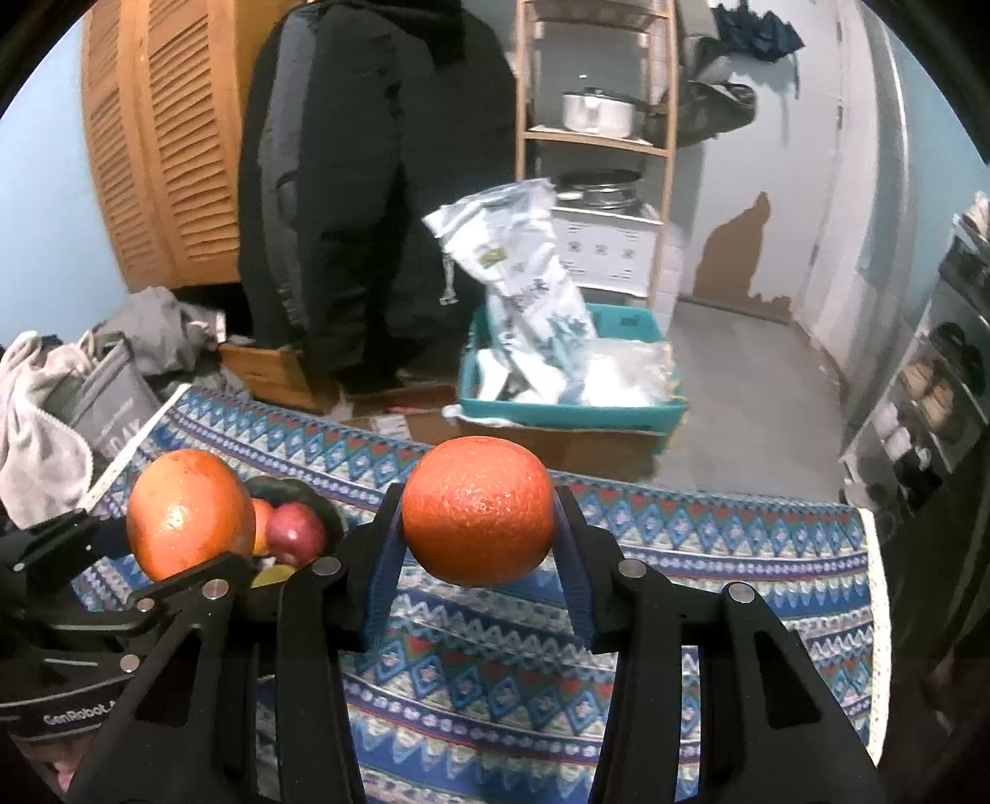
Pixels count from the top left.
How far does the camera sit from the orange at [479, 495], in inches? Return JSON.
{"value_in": 4}
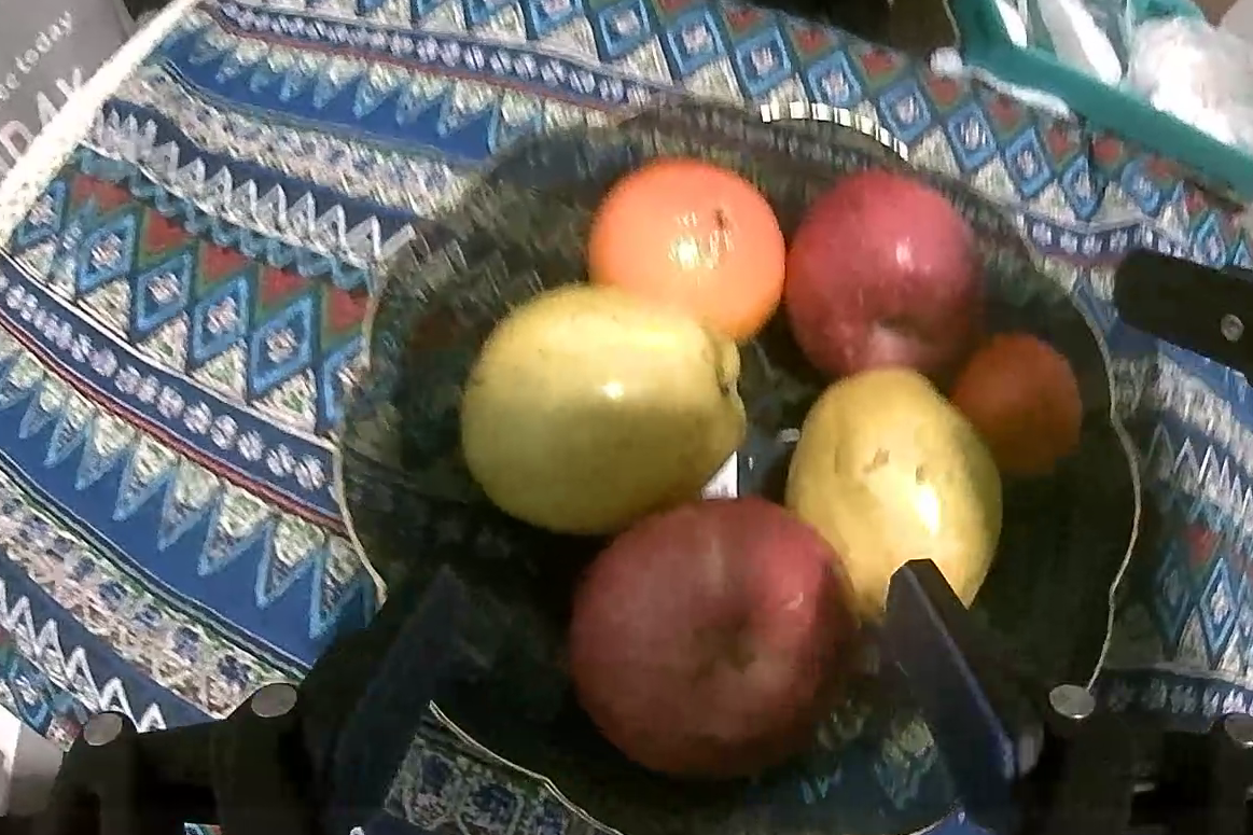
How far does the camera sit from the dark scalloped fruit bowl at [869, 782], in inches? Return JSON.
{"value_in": 7}
